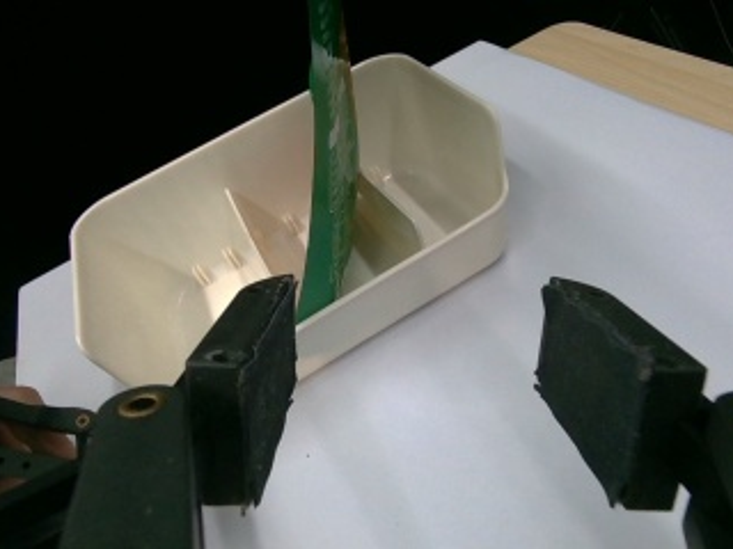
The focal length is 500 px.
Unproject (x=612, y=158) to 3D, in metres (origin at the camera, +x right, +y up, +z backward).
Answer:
(0.169, 0.079, -0.339)

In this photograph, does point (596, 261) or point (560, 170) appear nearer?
point (596, 261)

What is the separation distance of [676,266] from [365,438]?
192mm

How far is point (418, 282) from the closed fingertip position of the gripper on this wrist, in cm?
16.2

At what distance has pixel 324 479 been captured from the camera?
25.0 centimetres

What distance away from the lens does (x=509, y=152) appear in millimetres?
376

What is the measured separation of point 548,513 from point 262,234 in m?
0.237

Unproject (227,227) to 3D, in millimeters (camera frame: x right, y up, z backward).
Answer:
(-99, 34, -357)

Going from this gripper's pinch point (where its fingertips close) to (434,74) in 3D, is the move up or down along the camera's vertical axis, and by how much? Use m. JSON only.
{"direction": "up", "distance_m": 0.126}

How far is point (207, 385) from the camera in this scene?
68mm

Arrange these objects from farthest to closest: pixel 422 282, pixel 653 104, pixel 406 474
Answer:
pixel 653 104
pixel 422 282
pixel 406 474

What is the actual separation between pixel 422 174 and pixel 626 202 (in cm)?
14.0

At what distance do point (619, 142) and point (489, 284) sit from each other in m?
0.152

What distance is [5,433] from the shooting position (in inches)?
8.21

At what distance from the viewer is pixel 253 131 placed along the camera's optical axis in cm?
32.5

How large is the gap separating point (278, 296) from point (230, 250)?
28.8cm

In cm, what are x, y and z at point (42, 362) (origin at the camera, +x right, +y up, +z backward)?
(-24.1, -6.6, -37.0)

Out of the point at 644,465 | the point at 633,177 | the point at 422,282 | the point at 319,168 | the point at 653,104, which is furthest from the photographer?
the point at 653,104

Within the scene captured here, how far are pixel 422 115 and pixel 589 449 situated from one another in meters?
0.290

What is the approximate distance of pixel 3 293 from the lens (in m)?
1.064

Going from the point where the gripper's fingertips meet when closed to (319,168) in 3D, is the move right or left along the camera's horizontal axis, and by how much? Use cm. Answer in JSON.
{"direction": "left", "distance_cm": 2.9}

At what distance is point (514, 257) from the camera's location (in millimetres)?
306

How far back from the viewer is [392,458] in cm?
24.6

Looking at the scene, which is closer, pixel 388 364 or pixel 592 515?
pixel 592 515

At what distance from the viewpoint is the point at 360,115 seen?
14.13 inches

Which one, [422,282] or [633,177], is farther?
[633,177]

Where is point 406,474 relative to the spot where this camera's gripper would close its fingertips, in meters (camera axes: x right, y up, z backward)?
(0.010, -0.090, -0.126)
